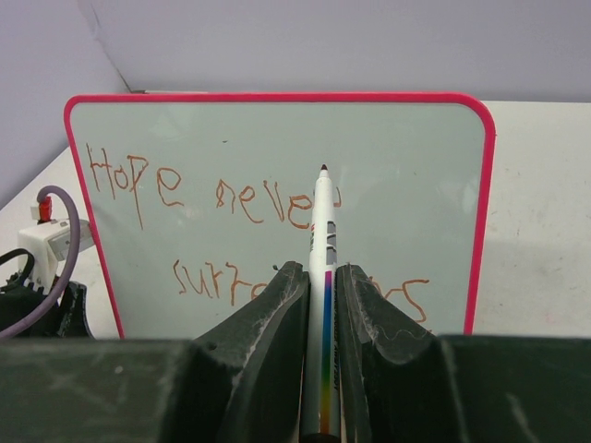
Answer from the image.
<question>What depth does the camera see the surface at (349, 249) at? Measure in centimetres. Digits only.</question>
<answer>29.1</answer>
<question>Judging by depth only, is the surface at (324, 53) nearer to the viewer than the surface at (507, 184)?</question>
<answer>No.</answer>
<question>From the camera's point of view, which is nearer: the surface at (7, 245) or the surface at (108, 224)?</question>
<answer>surface at (108, 224)</answer>
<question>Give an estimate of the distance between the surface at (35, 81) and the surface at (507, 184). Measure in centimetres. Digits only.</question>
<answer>86.1</answer>
